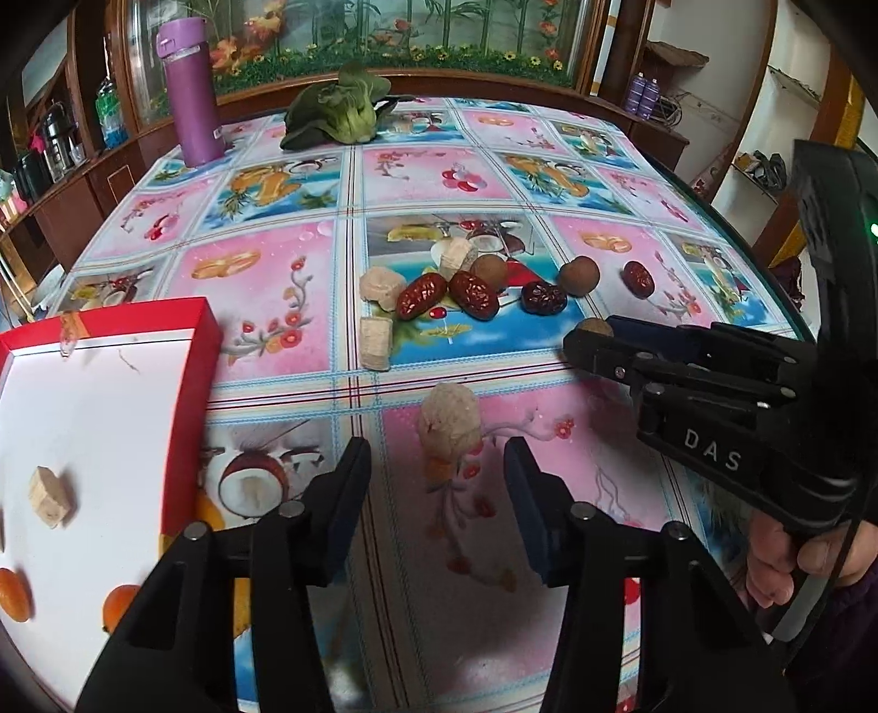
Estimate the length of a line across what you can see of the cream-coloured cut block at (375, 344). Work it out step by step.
Physical size ≈ 2.3 cm
Edges: (375, 370), (376, 317)
Apparent size = √((376 - 375)² + (370 - 317)²) = 53 px
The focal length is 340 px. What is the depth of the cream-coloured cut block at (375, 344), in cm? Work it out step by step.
Distance = focal length × physical size / apparent size = 340 × 2.3 / 53 = 14.8 cm
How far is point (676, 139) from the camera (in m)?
0.994
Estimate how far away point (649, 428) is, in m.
0.087
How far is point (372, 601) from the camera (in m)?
0.097
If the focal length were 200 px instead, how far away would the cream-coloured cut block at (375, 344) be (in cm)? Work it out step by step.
Distance = focal length × physical size / apparent size = 200 × 2.3 / 53 = 8.7 cm
